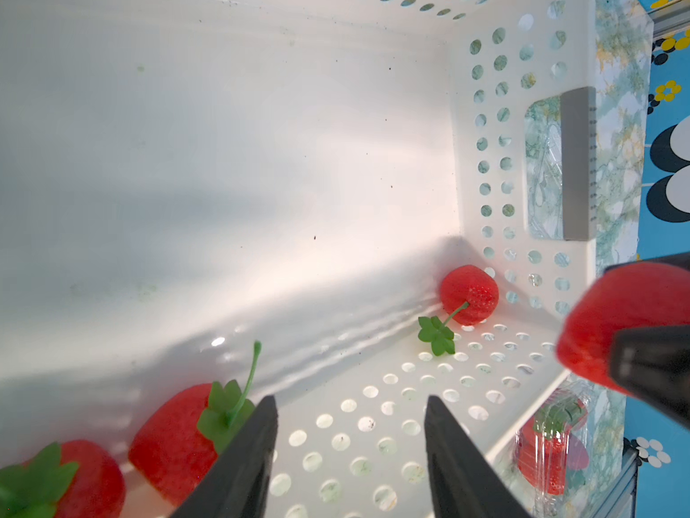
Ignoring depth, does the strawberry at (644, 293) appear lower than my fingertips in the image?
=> no
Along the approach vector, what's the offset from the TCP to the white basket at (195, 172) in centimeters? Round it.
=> 7
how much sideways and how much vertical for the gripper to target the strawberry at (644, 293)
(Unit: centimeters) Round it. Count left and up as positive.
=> [-9, 3]
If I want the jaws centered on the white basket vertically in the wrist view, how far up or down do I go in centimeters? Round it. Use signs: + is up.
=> 5
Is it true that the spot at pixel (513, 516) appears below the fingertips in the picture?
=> yes
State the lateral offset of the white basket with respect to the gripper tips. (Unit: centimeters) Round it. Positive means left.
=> 7
